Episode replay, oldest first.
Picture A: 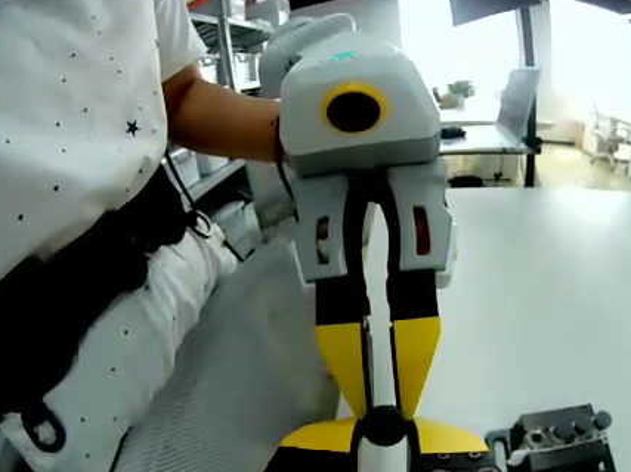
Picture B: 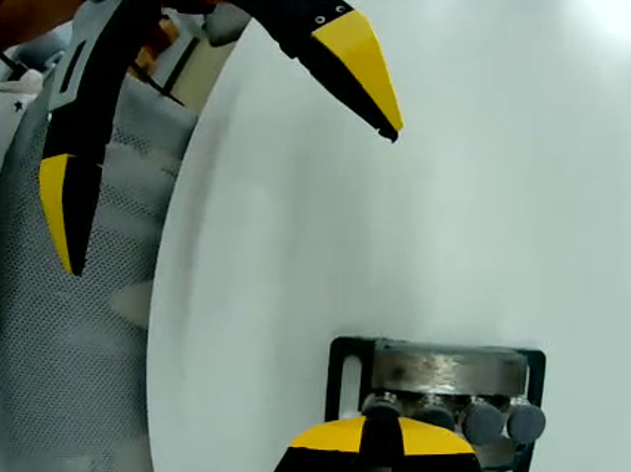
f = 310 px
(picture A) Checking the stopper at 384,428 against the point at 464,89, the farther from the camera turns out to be the point at 464,89.
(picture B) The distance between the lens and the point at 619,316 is 0.14 m.
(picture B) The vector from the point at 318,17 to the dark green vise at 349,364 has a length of 0.18 m.
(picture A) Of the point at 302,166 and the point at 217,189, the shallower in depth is the point at 302,166.
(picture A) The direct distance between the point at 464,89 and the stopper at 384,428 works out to 3.46 m.
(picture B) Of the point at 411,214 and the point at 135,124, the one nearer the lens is the point at 411,214.
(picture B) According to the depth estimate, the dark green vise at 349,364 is 0.18 m from the camera.
